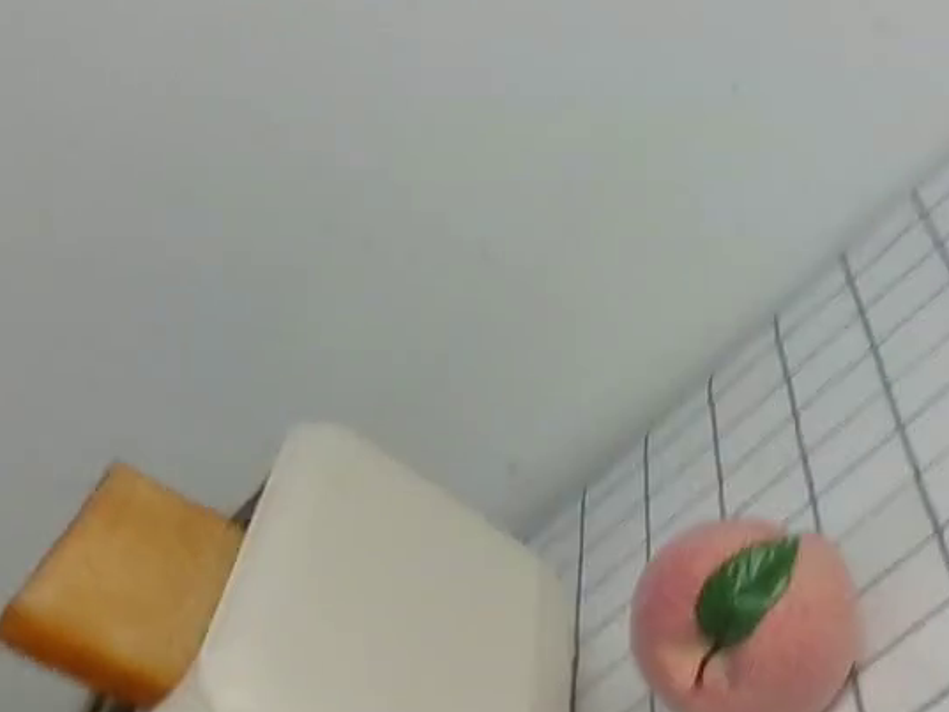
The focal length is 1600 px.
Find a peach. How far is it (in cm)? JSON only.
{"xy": [746, 628], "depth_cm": 49.0}
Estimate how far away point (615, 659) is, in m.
0.668
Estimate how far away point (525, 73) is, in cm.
74.9
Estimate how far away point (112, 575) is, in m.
0.571
